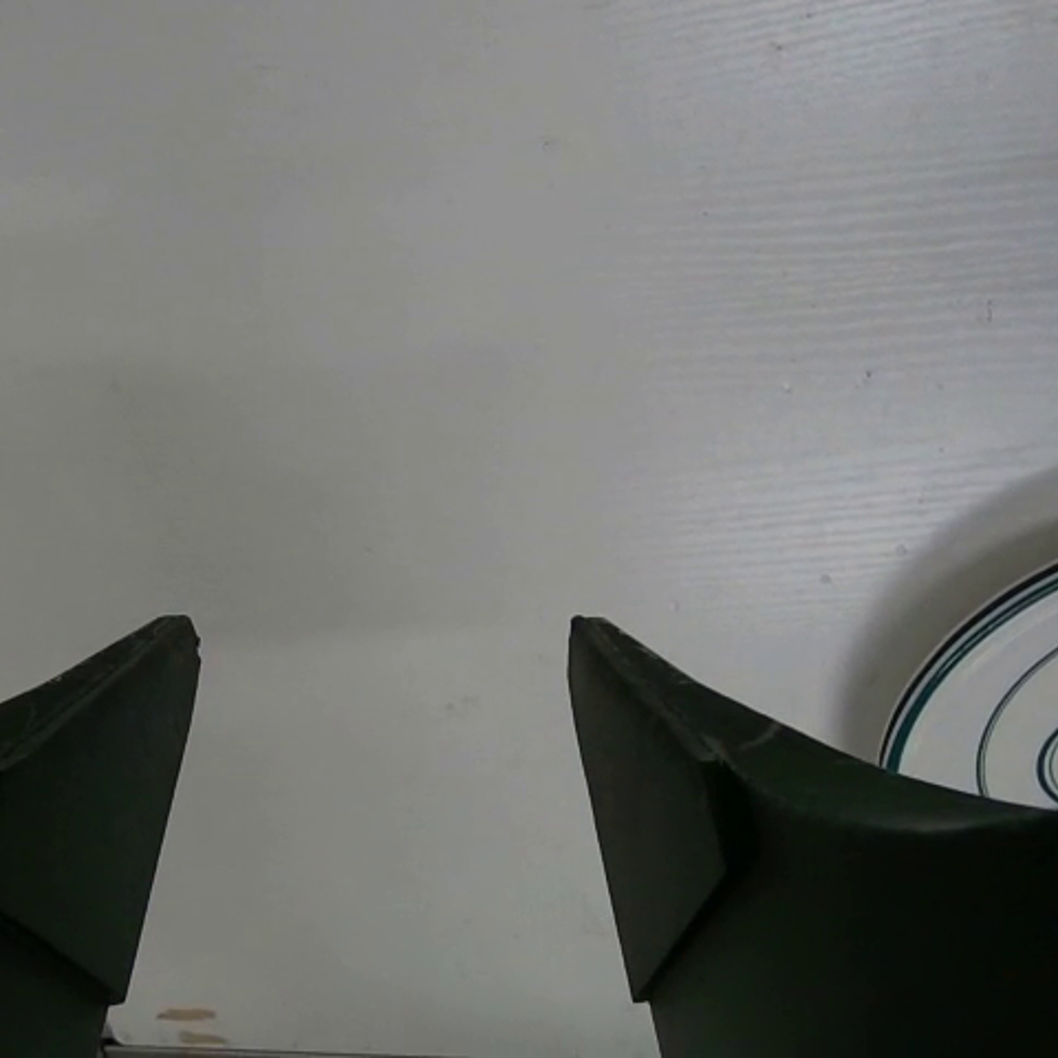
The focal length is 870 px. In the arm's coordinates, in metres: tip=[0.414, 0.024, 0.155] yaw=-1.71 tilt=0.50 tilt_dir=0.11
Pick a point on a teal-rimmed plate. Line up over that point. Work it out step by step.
Teal-rimmed plate: at (1003, 717)
Where the gripper would land: (449, 422)
Gap right in the picture ≈ 0.193 m
Gap up in the picture ≈ -0.099 m
Picture right, in the arm's axes = (cos(yaw), sin(yaw)) = (cos(-1.71), sin(-1.71)) = (-0.139, -0.990)
Picture up, in the arm's axes = (-sin(yaw), cos(yaw)) = (0.990, -0.139)
Move = gap right × picture right + gap up × picture up = 0.193 × (-0.139, -0.990) + (-0.099) × (0.990, -0.139) = (-0.125, -0.177) m
New position = tip + move = (0.414, 0.024) + (-0.125, -0.177) = (0.289, -0.153) m
Length of the move = √((-0.125)² + (-0.177)²) = 0.217 m
Lined up before moving (within 0.02 m)? 0.217 ≥ 0.02, so no
